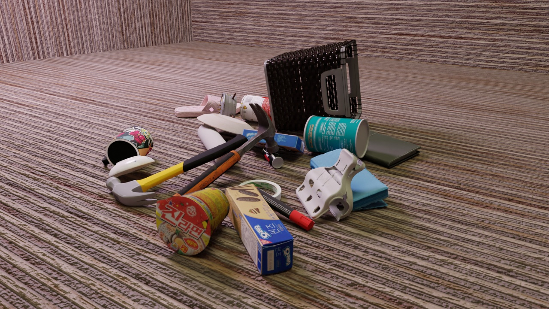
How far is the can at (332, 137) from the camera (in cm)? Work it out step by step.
Opposite edges: (303, 131), (369, 139)
Real size parallel to the image plane ≈ 17.3 cm
Size in the image = √((369 − 303)² + (139 − 131)²) = 66 px
Focal length ≈ 390 px
Distance from the camera = focal length × real size / size in the image = 390 × 17.3 / 66 = 102.2 cm
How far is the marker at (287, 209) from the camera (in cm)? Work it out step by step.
Opposite edges: (257, 188), (313, 224)
Real size parallel to the image plane ≈ 12.8 cm
Size in the image = √((313 − 257)² + (224 − 188)²) = 67 px
Distance from the camera = focal length × real size / size in the image = 390 × 12.8 / 67 = 74.5 cm
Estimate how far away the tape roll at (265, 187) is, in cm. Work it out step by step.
Opposite edges: (240, 183), (281, 198)
Real size parallel to the image plane ≈ 9.2 cm
Size in the image = √((281 − 240)² + (198 − 183)²) = 44 px
Distance from the camera = focal length × real size / size in the image = 390 × 9.2 / 44 = 81.5 cm
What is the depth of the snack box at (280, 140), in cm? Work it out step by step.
Opposite edges: (242, 132), (304, 145)
Real size parallel to the image plane ≈ 16.8 cm
Size in the image = √((304 − 242)² + (145 − 132)²) = 63 px
Distance from the camera = focal length × real size / size in the image = 390 × 16.8 / 63 = 104.0 cm
